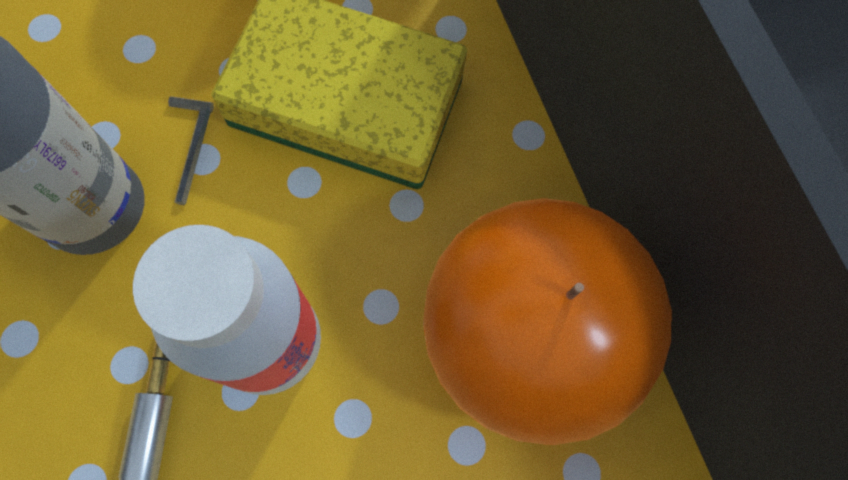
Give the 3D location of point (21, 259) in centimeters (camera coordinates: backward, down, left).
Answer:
(-26.5, 0.8, 16.0)

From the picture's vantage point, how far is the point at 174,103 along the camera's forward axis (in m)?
0.28

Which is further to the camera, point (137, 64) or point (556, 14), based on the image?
point (137, 64)

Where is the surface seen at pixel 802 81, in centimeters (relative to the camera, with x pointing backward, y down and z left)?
(-29.8, -7.1, -16.9)

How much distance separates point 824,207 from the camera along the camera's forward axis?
0.501 feet

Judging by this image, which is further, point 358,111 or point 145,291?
point 358,111

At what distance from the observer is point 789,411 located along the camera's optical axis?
0.19 meters

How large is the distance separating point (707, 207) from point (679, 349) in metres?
0.07

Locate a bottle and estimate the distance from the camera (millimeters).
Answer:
[226,310], 166 millimeters

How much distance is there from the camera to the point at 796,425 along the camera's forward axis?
0.19 metres

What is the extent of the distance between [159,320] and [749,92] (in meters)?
0.15

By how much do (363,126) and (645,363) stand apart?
135mm

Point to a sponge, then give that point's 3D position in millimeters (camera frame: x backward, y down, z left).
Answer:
(342,86), at (-263, -60, 32)

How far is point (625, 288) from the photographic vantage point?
19.4cm

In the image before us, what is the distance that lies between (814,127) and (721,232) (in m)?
0.04

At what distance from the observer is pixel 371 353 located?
25.8 cm

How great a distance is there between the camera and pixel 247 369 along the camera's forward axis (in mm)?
190

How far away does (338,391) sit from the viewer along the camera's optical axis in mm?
254

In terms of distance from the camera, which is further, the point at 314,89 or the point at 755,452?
the point at 314,89
